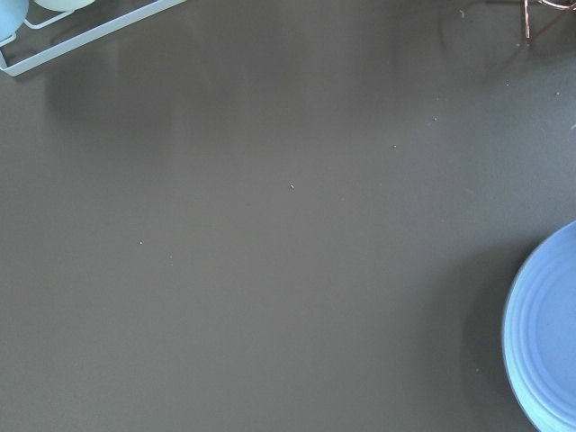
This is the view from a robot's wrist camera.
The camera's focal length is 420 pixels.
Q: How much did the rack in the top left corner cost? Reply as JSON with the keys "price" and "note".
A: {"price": null, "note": "The photo doesn't show what the rack cost."}
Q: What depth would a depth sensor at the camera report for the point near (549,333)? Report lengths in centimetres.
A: About 37.9 cm from the camera.
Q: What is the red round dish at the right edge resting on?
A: The dish is blue; it's on a dark grey surface.
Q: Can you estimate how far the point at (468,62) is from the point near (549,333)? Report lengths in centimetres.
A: Roughly 26.1 cm in a straight line.
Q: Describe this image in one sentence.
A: A mostly bare dark grey surface is seen from above, with part of a round blue dish at the right edge, part of a white rack holding light-coloured items at the top left, and some thin copper-coloured wire at the top right.
